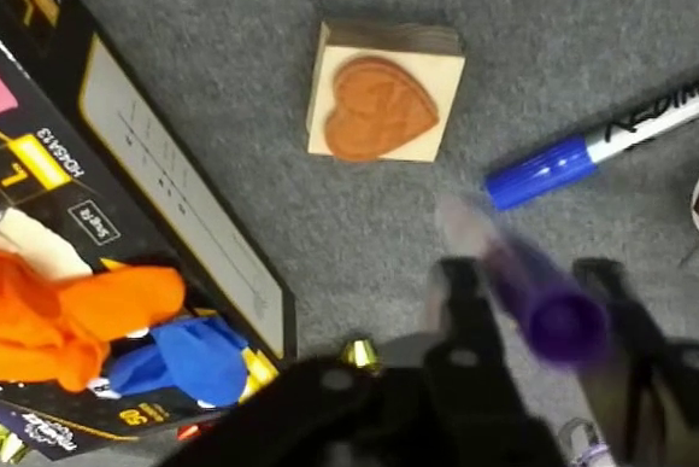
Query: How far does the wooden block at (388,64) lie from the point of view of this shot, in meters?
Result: Approximately 0.323 m.
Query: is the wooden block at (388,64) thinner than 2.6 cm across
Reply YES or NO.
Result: NO
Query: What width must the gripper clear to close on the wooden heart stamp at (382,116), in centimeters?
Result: Just about 4.1 cm.
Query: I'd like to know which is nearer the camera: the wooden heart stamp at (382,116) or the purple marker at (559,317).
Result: Going with the purple marker.
